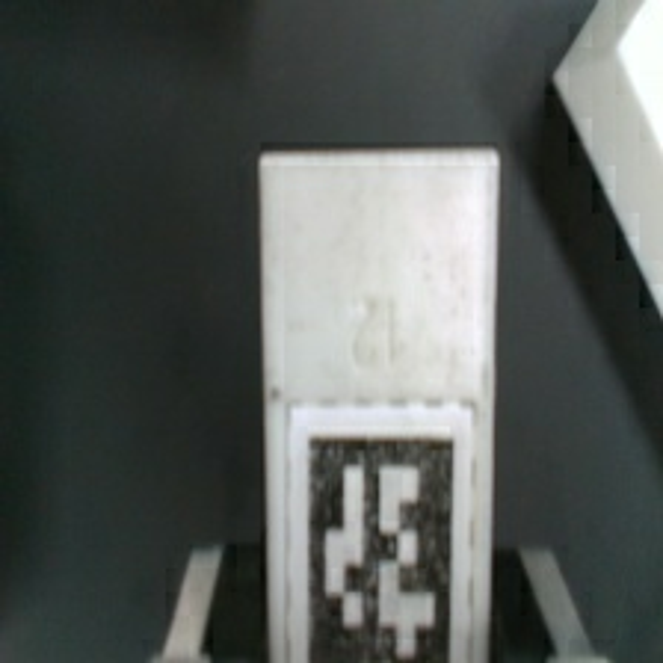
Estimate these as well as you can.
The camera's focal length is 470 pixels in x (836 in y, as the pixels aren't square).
I'd like the distance from the camera to point <522, 492>. Report lengths in cm. Tell me briefly.
Answer:
The depth is 15.5 cm.
Who's farther from the camera here, point <537, 454> or point <105, 140>? Tell me briefly.
Answer:
The more distant is point <537, 454>.
Guess how far point <161, 620> is from the lens. Report lengths in cm. Tell me briefly.
Answer:
That's 14.9 cm.
Point <297, 69> — depth in cm? Tell me briefly.
Answer:
Its depth is about 13.6 cm.
From the camera, how far is point <51, 84> in cm? Tell me briefly.
Answer:
That's 13.0 cm.
Find the distance between point <261, 510> and the camera. Report lengths in cm. Tell me briefly.
Answer:
Looks like 14.9 cm.
